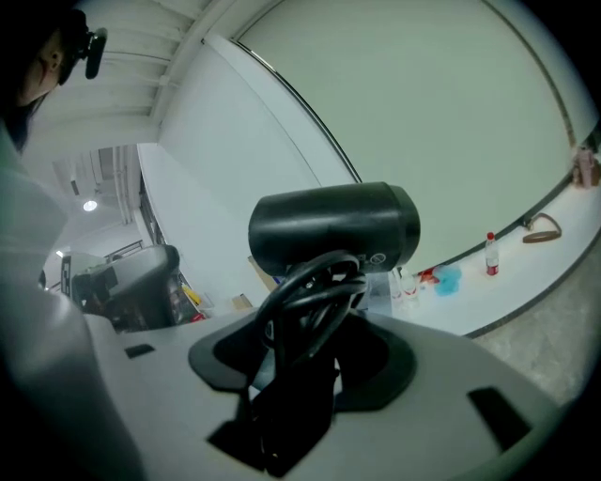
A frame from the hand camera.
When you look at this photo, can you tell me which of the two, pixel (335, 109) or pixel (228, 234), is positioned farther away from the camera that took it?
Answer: The farther one is pixel (228, 234).
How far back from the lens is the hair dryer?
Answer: 97 millimetres, roughly.
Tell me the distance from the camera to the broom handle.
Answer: No broom handle in view, so I can't say.
